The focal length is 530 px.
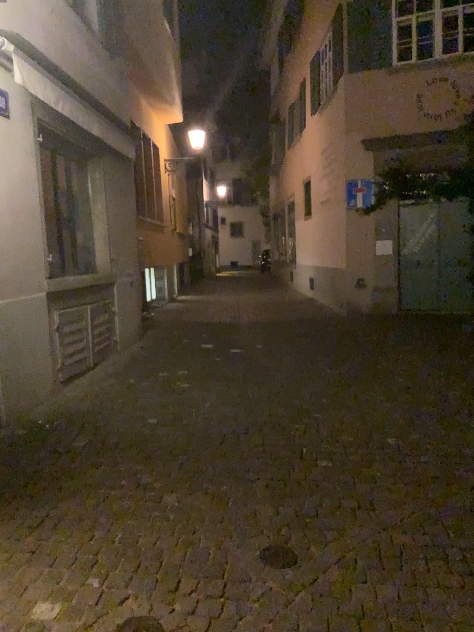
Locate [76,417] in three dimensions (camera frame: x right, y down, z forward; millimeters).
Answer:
(-1330, 903, 4410)

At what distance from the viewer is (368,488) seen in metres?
3.22

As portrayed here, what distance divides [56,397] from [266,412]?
1.98m

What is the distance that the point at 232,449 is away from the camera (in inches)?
149

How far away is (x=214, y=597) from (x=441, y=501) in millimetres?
1545

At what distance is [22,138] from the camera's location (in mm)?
4633

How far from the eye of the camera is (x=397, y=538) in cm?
269

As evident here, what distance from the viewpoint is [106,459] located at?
359cm

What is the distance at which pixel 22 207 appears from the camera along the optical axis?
4.59m

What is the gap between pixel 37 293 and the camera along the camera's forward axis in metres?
4.68

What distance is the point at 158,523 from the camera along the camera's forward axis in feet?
9.14

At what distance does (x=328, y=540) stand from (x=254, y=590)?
0.54m

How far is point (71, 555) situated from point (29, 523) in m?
0.42

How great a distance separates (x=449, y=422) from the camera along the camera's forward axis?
4.31m

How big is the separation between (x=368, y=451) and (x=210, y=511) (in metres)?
1.38

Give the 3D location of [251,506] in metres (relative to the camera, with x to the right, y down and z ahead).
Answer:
(0.09, 1.11, 2.99)

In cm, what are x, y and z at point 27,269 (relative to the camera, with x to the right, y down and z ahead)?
(-183, -35, 462)
